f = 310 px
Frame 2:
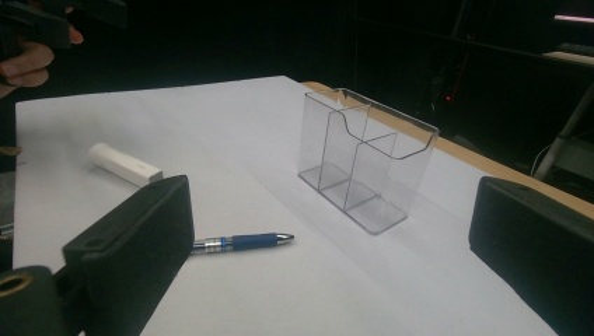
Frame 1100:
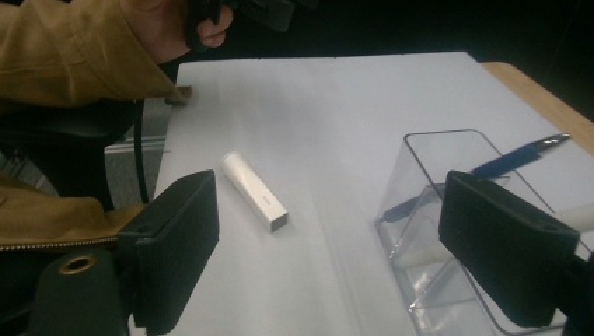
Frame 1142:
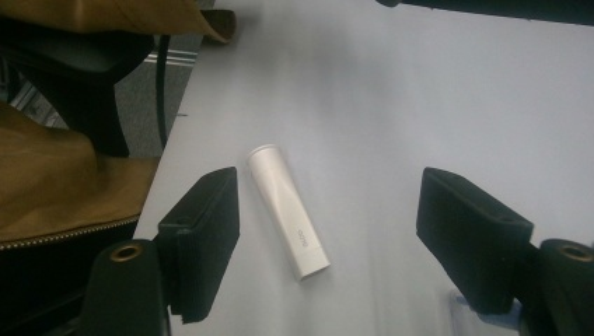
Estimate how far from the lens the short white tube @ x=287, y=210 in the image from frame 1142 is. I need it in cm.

About 18.9 centimetres.

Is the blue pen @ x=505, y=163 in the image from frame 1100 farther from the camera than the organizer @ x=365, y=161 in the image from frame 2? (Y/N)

N.

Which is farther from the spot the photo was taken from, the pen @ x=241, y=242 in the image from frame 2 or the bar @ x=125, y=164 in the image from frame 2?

The bar.

